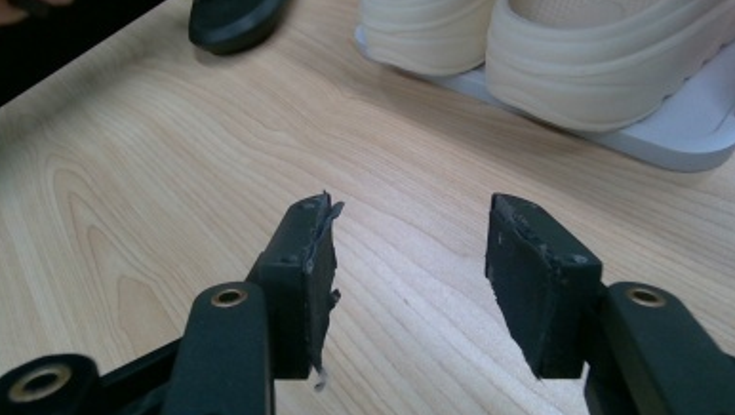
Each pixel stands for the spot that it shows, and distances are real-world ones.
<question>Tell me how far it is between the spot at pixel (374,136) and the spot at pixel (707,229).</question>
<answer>about 170 mm</answer>
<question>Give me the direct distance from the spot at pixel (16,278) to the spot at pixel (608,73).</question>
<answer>about 350 mm</answer>
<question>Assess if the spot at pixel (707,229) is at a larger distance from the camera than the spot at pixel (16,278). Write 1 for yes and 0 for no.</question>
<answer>0</answer>
